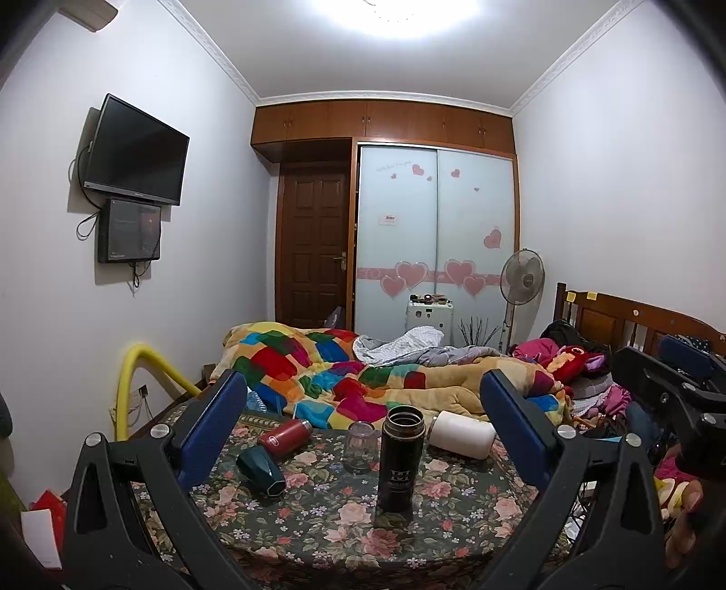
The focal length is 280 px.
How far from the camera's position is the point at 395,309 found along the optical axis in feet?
8.015

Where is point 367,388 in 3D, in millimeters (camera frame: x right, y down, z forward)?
(15, 358, 1002)

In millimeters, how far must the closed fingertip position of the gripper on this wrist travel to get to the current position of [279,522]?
422

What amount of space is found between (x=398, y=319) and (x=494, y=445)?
190.4cm

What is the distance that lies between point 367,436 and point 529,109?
2738 millimetres

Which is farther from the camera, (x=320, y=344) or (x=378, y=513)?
(x=320, y=344)

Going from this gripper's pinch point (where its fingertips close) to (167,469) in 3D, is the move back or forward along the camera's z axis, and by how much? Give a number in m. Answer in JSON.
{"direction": "back", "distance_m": 0.079}

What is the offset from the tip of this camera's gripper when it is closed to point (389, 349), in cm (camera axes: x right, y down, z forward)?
(12.3, 23.7, 118.6)

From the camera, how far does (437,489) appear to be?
414mm

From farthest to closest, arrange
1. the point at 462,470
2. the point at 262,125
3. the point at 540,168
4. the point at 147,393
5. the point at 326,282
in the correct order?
the point at 326,282
the point at 262,125
the point at 540,168
the point at 147,393
the point at 462,470

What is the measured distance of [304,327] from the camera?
10.305 ft

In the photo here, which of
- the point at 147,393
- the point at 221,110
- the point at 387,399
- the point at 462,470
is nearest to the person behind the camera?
the point at 462,470

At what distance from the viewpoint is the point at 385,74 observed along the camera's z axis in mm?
1828

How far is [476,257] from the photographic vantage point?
2.343m

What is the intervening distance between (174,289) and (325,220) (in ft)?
6.157

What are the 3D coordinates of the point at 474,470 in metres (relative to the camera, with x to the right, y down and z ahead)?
(0.224, 0.362, 0.449)

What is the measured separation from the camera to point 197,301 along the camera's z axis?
1705 millimetres

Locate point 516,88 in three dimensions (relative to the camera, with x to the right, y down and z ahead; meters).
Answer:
(1.337, -1.787, 1.680)

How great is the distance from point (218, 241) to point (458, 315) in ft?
6.989

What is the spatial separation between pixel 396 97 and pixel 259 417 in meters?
2.689

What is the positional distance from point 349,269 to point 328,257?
27.69 inches

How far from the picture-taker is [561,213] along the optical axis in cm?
157.7

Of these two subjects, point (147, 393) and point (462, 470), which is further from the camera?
point (147, 393)

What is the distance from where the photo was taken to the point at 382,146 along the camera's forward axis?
89.90 inches

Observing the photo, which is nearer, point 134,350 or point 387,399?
point 387,399

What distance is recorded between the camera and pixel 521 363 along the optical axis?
34.70 inches

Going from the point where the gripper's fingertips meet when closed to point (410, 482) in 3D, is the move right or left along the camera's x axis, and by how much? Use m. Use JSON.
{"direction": "right", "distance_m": 0.072}
